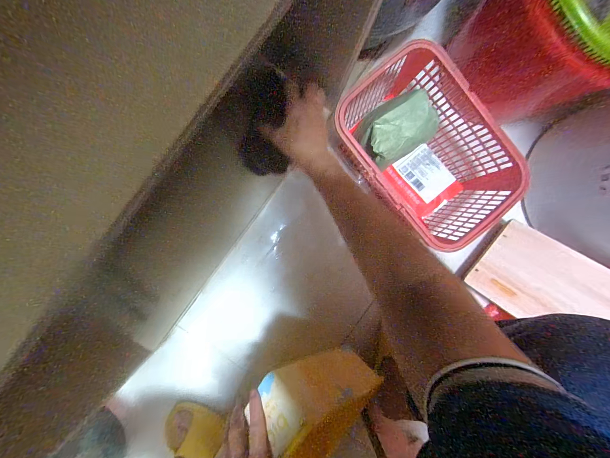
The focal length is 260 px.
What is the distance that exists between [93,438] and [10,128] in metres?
0.516

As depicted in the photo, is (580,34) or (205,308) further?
(205,308)

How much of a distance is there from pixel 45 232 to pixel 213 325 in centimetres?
35.3

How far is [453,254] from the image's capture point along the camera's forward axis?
618 millimetres

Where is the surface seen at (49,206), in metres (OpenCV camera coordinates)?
(-0.273, -0.023, 0.274)

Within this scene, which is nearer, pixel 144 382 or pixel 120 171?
pixel 120 171

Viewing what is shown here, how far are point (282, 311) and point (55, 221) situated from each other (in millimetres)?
389

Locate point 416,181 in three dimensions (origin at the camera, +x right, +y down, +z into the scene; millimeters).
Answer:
(238, -100, 548)

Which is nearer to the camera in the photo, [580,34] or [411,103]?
[580,34]

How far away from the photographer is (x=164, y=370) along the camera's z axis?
52.8 cm

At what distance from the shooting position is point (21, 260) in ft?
0.832

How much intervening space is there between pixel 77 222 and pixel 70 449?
38.8cm

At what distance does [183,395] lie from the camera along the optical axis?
0.524 metres

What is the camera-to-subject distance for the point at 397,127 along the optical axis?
0.426 metres

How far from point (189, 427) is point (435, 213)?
66.1 centimetres

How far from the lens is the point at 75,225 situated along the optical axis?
0.998ft

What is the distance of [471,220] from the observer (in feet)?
1.486

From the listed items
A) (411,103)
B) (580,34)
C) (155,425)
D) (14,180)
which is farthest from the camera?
(155,425)

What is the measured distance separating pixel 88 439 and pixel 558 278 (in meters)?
0.934

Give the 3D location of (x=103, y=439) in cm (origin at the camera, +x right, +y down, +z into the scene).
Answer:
(-37.0, 38.7, 47.2)

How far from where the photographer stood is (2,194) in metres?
0.232

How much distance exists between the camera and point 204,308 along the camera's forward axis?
0.551 metres

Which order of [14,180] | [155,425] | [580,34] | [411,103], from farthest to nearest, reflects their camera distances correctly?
[155,425] > [411,103] > [580,34] > [14,180]
